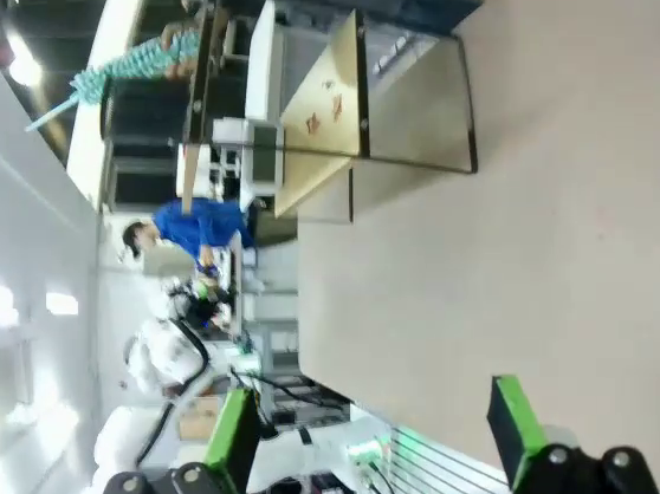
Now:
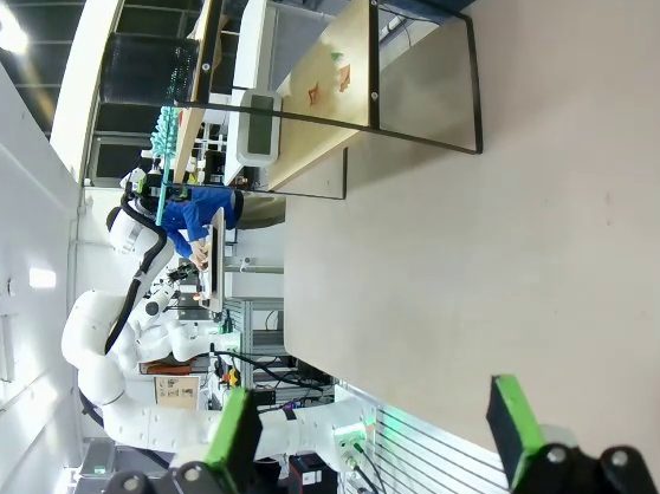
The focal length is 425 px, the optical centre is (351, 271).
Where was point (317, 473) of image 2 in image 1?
[338, 492]
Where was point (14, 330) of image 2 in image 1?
[34, 354]
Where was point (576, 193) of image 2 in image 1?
[567, 207]
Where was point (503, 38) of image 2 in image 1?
[493, 56]
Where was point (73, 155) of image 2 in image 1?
[91, 183]
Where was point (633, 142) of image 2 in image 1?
[620, 153]
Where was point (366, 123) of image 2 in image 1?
[357, 152]
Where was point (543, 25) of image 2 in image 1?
[530, 40]
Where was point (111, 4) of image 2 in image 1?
[123, 34]
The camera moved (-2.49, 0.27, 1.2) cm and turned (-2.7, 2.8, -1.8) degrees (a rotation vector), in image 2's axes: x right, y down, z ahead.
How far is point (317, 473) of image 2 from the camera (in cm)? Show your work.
Same point in image 1: (338, 492)
Lens distortion: too large to triangulate
Depth by eye ≈ 211.5 cm
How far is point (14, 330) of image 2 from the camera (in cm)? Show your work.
Same point in image 1: (34, 354)
Lens distortion: too large to triangulate
Depth by eye ≈ 286.5 cm
